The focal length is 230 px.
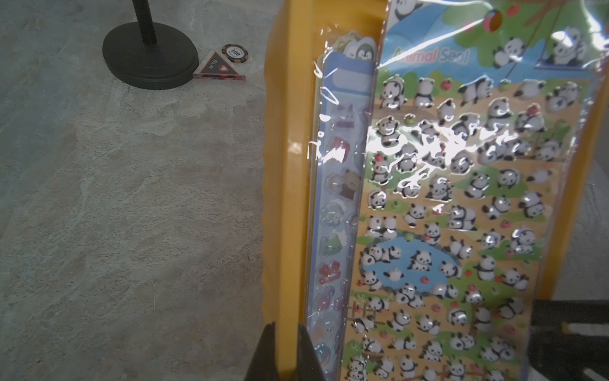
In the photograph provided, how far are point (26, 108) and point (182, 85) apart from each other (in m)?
0.15

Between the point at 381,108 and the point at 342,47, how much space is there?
0.03 m

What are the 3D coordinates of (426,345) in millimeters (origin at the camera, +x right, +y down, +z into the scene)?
(71, 84, 136)

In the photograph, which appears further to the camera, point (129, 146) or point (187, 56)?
point (187, 56)

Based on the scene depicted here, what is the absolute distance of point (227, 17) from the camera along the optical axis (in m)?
0.38

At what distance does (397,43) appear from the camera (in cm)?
11.4

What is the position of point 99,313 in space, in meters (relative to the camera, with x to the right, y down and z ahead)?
(-0.155, 0.086, 0.161)

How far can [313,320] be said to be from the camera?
13.9 centimetres

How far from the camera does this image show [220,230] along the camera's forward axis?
8.49 inches

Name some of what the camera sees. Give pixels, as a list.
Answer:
- storage box wall (288, 164)

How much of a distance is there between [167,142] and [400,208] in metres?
0.24

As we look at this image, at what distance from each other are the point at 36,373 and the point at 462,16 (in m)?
0.31

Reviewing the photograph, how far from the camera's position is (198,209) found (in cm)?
21.9

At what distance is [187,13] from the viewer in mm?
356

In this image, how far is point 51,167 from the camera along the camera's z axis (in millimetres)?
199

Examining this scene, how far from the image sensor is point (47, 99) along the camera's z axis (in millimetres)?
229

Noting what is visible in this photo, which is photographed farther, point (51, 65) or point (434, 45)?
point (51, 65)

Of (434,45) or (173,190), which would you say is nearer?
(434,45)
